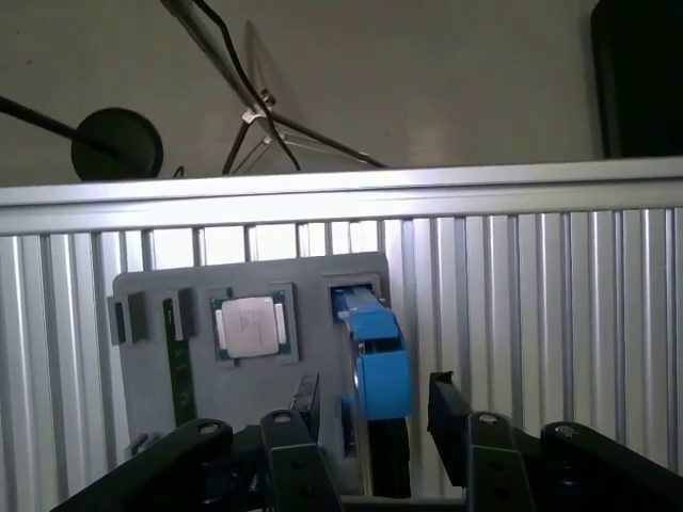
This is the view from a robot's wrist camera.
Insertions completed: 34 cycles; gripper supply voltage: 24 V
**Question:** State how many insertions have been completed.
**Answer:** 34 insertion cycles have been completed.

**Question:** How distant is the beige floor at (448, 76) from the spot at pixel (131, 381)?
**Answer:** around 1.096 metres

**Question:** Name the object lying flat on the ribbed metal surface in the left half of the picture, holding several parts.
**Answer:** A grey fixture plate

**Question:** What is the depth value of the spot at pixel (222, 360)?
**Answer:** around 0.304 metres

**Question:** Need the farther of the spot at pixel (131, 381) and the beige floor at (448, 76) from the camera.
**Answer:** the beige floor at (448, 76)

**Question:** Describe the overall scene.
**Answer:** A grey plate holding electronic parts sits on a ribbed metal work surface, with black gripper fingers reaching in from the bottom. Beyond the edge of the surface, a plain floor is visible with stand legs, a round black base and a dark object at the right.

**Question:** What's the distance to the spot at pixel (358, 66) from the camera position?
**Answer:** around 1.124 metres

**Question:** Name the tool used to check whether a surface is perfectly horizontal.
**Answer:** A spirit level

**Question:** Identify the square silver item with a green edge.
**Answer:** A computer processor (CPU)

